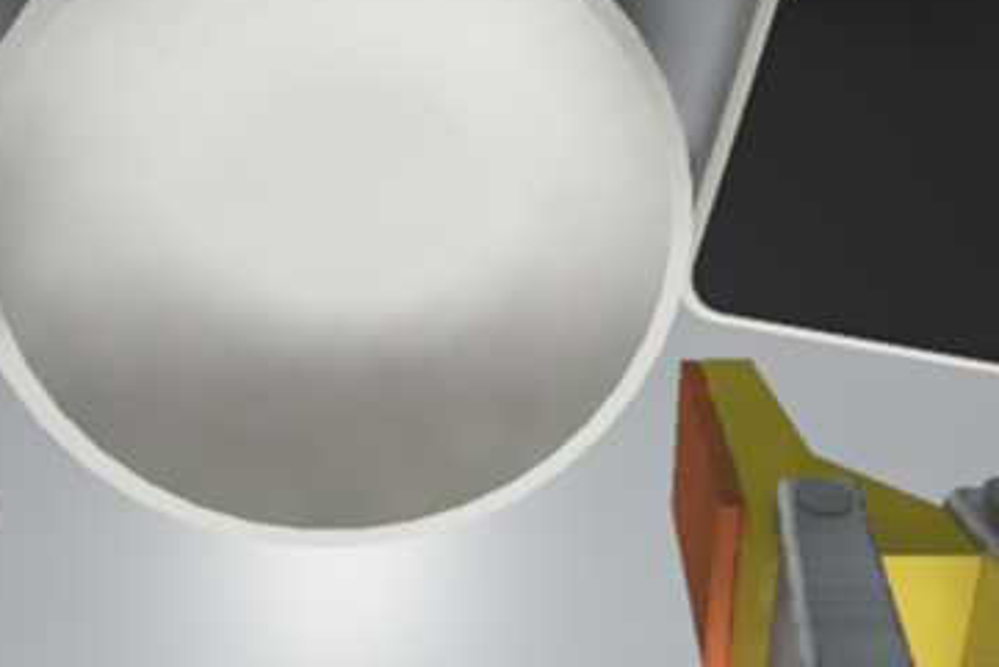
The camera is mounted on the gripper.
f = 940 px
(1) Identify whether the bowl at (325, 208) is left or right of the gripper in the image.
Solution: left
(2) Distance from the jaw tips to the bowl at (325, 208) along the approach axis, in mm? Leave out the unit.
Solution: 50
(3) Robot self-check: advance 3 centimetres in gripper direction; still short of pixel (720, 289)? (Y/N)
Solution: Y.
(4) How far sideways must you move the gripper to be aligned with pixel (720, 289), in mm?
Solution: right by 54
